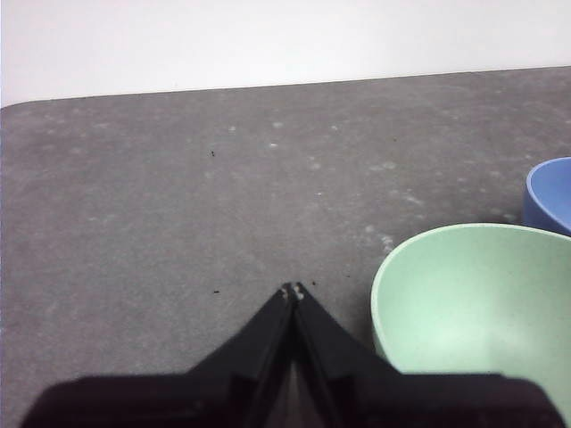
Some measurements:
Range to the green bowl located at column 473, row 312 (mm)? 254
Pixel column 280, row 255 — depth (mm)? 345
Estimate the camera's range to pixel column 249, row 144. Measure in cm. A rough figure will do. 55
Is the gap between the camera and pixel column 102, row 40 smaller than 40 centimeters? no
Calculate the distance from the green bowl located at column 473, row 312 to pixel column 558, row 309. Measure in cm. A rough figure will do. 5
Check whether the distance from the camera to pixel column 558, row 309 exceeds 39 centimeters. no
